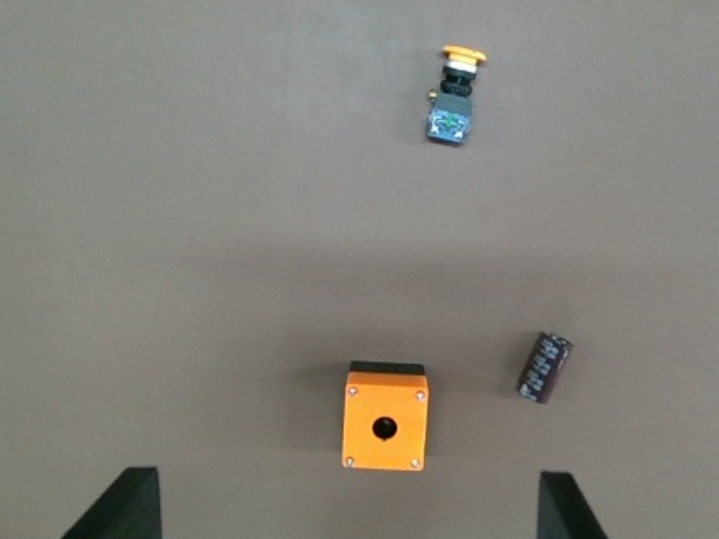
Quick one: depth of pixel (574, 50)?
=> It's 55.7 cm away.
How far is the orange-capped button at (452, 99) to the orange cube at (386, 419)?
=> Around 28.6 cm, point to point.
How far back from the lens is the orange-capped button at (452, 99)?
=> I'd estimate 54.4 cm.
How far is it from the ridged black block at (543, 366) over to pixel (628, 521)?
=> approx 20.3 cm
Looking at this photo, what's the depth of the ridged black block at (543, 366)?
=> 58.9 cm.
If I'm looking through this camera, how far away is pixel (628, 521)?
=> Its depth is about 64.3 cm.
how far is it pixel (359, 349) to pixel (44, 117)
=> Looks like 35.6 cm.
